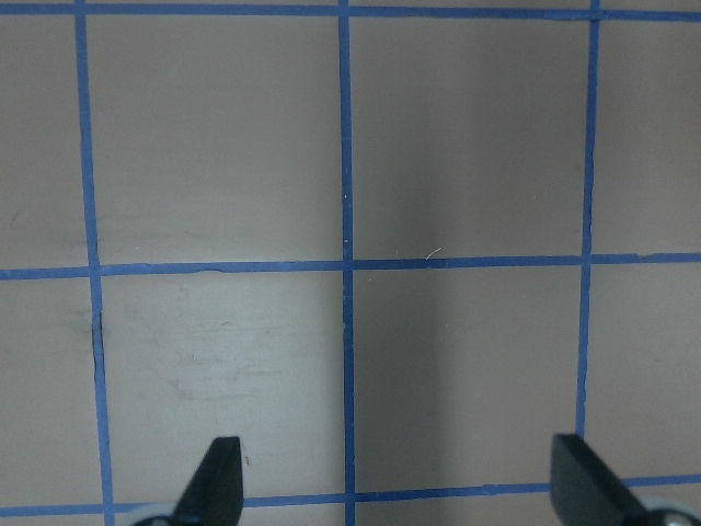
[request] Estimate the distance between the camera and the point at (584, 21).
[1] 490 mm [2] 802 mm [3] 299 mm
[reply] 1
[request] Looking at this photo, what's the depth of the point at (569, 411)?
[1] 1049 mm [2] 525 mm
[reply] 2
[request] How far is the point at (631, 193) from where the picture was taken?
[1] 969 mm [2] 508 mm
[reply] 2
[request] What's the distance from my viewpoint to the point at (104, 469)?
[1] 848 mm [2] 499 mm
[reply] 2
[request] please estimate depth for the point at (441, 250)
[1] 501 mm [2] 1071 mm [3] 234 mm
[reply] 1
